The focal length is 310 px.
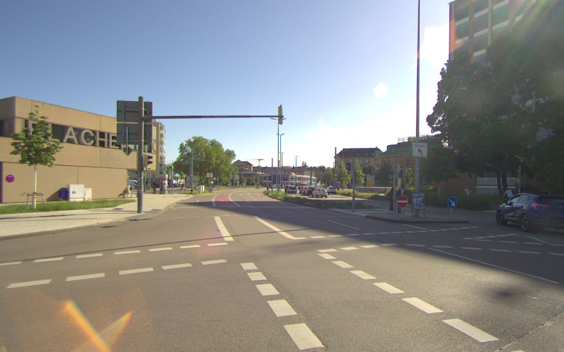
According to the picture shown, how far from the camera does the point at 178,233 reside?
9066 millimetres

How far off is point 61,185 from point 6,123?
556 cm

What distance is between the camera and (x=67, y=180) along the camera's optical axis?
25.7 m

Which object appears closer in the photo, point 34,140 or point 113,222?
point 113,222

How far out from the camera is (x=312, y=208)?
20.2m

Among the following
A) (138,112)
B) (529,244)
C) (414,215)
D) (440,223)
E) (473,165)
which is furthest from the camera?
(473,165)

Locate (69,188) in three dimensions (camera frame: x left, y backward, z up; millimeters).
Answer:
(17627, -25378, -1022)

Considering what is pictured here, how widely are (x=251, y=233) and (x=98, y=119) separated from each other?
25.7 meters

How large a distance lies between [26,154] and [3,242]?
477 inches

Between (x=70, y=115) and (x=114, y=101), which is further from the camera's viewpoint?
(x=70, y=115)

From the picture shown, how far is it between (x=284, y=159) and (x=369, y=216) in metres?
57.8

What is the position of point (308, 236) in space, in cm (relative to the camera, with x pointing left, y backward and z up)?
(-78, -920, -176)

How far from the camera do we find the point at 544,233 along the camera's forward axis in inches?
447

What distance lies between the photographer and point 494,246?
324 inches

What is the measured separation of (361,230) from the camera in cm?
1052

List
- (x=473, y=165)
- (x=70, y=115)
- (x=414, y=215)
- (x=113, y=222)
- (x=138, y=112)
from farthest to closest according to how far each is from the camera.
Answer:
(x=473, y=165) > (x=70, y=115) > (x=138, y=112) > (x=414, y=215) > (x=113, y=222)

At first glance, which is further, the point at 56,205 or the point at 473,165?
the point at 473,165

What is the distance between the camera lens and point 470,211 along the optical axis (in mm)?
22044

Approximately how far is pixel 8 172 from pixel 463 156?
41832 millimetres

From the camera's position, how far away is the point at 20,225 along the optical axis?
34.1 feet

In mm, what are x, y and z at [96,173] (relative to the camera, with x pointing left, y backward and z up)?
(16989, -28062, 245)

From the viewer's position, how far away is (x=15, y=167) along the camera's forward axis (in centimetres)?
2241

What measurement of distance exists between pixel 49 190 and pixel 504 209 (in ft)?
101
